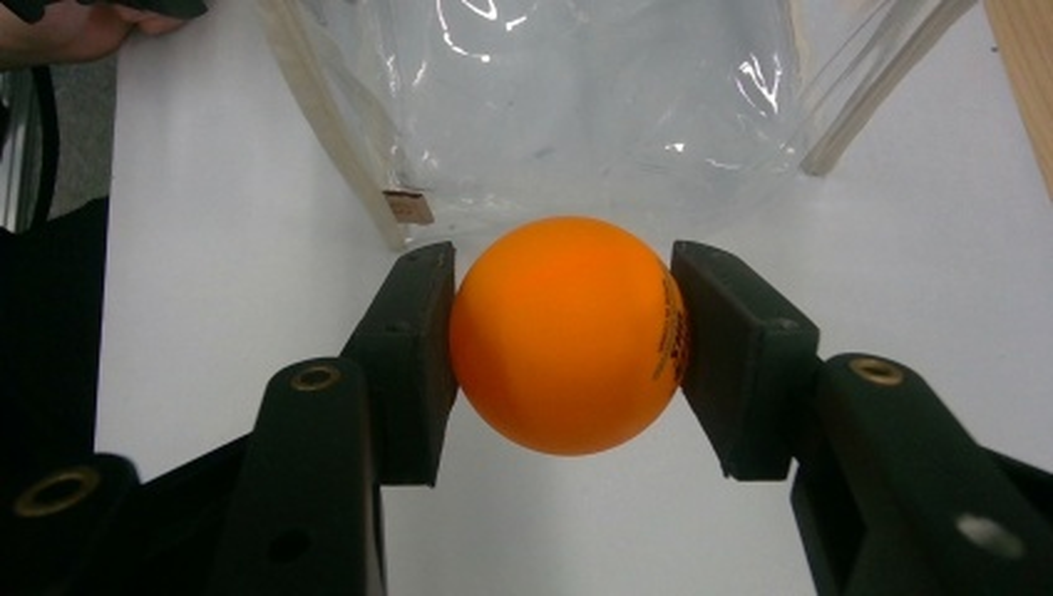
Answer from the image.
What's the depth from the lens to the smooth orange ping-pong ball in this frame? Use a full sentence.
The smooth orange ping-pong ball lies at roughly 8.7 centimetres from the camera.
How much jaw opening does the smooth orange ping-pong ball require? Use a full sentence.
The smooth orange ping-pong ball has a width of 4.2 centimetres.
